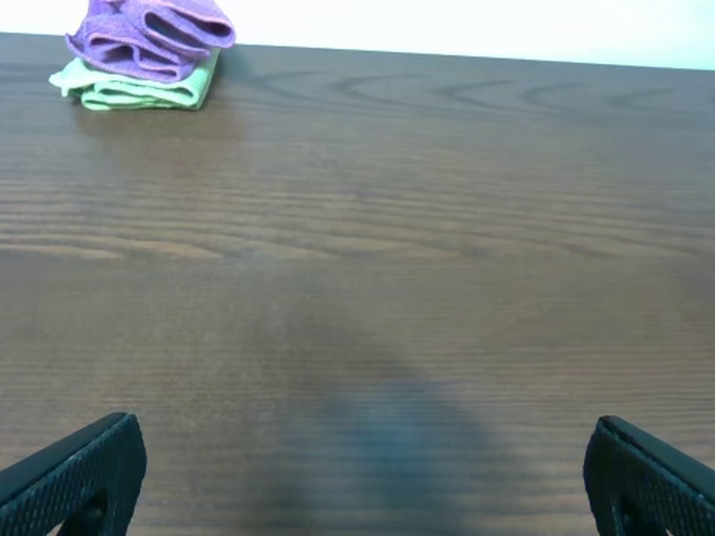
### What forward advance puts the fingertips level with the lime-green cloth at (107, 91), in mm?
371mm

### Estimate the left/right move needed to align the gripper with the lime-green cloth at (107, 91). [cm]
Left by 22.0cm

